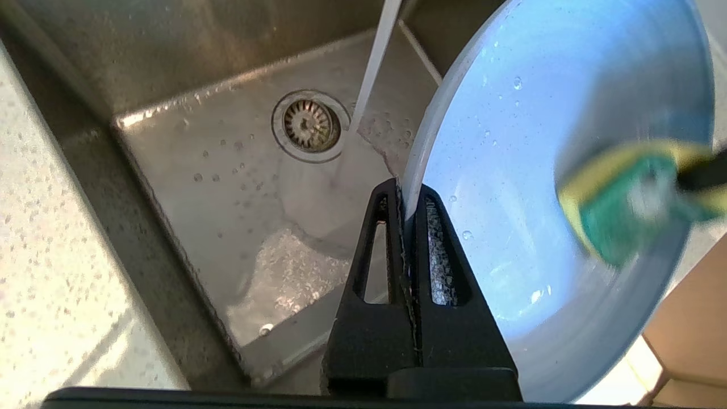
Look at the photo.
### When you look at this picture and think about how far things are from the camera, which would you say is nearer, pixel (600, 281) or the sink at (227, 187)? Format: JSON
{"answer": "pixel (600, 281)"}

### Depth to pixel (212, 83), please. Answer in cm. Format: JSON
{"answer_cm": 50.8}

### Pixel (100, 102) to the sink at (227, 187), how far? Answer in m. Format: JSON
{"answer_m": 0.166}

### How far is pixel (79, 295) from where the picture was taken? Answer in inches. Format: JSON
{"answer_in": 9.2}

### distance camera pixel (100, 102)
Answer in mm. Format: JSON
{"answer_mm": 412}

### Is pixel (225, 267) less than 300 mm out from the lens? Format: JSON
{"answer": false}

